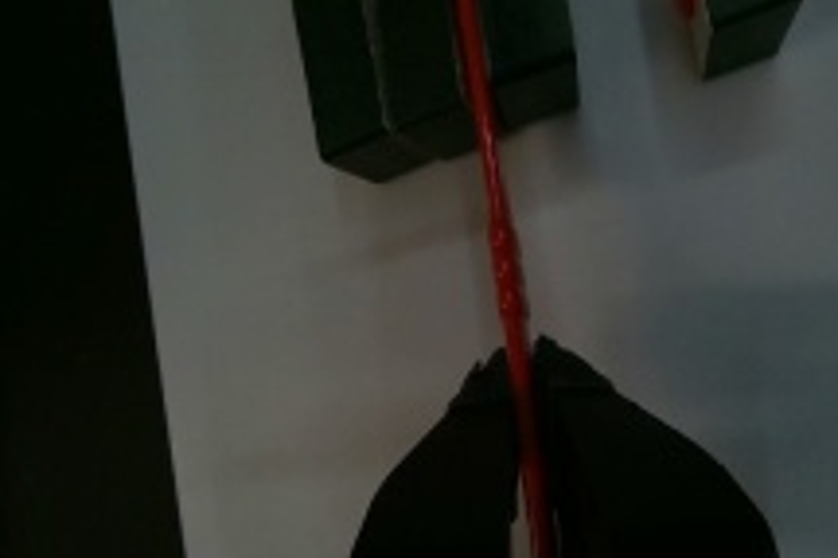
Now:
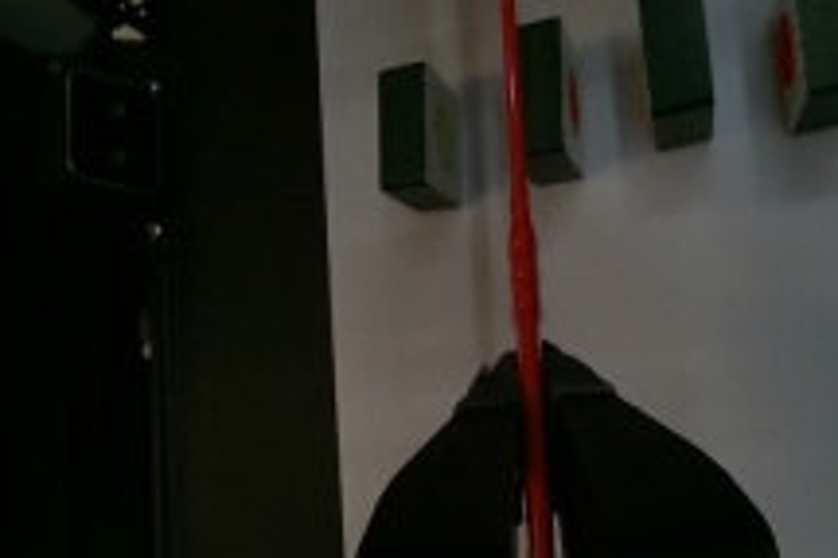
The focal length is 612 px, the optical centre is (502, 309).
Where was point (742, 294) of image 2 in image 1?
[652, 296]
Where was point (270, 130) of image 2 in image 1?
[65, 145]
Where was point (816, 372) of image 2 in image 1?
[749, 388]
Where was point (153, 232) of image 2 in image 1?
out of view
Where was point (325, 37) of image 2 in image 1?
[119, 16]
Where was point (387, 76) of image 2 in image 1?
moved
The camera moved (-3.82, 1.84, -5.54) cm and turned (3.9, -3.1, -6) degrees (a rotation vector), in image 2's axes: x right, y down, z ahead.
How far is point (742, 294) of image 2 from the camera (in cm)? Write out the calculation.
In image 1: (652, 296)
Lens distortion: small
Without the rotation = (652, 296) rotated by (-3.9, 3.1, 6) degrees = (686, 356)
Shift in y = 356 - 294 = 62 px
Pixels from centre = 356 - 309 = 47 px
Depth = (focal length * move down - pixels from centre * move ahead) / shift = (612 * 1.84 - 47 * (-5.54)) / 62 = (1126.08 - (-260.38)) / 62 = 1386.46 / 62 = 22.4 cm
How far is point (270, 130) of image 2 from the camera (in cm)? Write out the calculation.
In image 1: (65, 145)
Lens distortion: small, but non-square pixels can throw off triangulation
Estimated depth ≈ 30.9 cm
